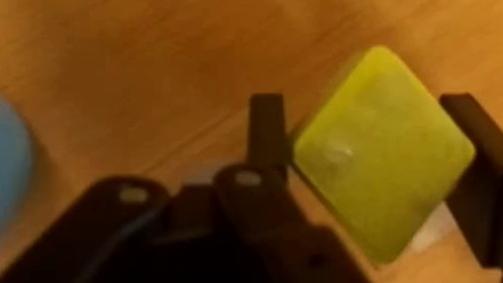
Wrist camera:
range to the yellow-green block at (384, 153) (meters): 0.151
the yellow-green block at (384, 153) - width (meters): 0.031
